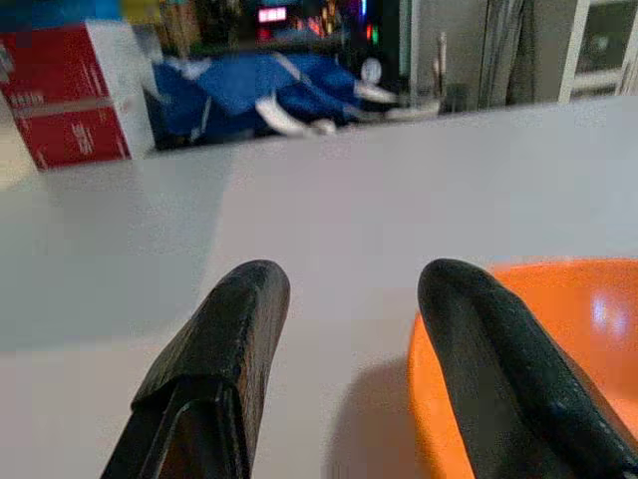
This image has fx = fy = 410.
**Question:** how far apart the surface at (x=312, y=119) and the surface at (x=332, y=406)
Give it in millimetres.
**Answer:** 631 mm.

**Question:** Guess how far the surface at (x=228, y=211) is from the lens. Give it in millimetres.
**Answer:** 423 mm.

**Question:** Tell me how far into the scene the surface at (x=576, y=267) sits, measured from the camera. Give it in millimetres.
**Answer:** 208 mm.

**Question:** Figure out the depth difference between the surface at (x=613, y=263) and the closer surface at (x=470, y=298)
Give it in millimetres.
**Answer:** 132 mm.

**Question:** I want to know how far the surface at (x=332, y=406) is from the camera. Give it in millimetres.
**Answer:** 203 mm.

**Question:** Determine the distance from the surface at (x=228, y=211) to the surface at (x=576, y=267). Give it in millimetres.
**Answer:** 318 mm.

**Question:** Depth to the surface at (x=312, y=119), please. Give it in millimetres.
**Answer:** 754 mm.

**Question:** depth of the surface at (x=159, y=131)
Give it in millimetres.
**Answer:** 751 mm.

